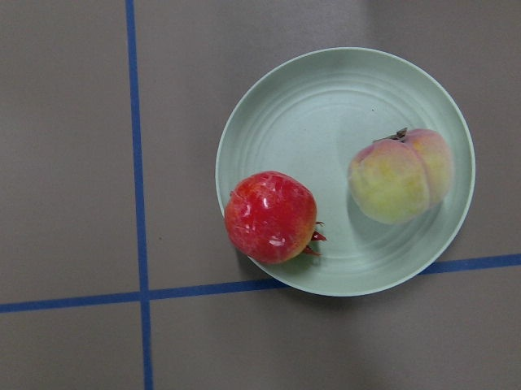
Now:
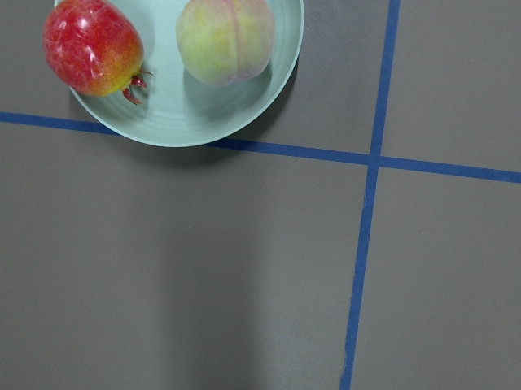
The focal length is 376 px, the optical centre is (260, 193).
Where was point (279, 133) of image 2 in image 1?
[464, 247]
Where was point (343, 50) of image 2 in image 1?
[505, 148]
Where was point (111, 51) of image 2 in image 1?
[301, 222]
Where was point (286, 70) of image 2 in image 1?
[464, 188]
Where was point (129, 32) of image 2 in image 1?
[309, 197]
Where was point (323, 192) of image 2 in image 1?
out of view
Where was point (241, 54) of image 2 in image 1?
[433, 194]
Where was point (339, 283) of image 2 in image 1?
out of view
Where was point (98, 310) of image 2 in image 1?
out of view
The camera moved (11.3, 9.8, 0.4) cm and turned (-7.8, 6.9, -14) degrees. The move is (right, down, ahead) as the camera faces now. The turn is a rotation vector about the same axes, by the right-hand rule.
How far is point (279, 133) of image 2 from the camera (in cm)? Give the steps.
In image 1: (464, 247)
Lens distortion: small
Corrected for the turn = (464, 247) rotated by (7.8, -6.9, 14) degrees = (395, 233)
Parallax in x = 395 - 279 = 116 px
Pixels from centre = 395 - 260 = 135 px
Depth = (focal length × move right - pixels from centre × move ahead) / parallax = (376 × 11.3 - 135 × 0.4) / 116 = (4248.8 - 54) / 116 = 4194.8 / 116 = 36.2 cm
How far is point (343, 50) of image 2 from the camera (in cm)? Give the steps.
In image 1: (505, 148)
Lens distortion: small
Corrected for the turn = (505, 148) rotated by (7.8, -6.9, 14) degrees = (457, 153)
Parallax in x = 457 - 343 = 114 px
Pixels from centre = 457 - 260 = 197 px
Depth = (focal length × move right - pixels from centre × move ahead) / parallax = (376 × 11.3 - 197 × 0.4) / 114 = (4248.8 - 78.8) / 114 = 4170 / 114 = 36.6 cm
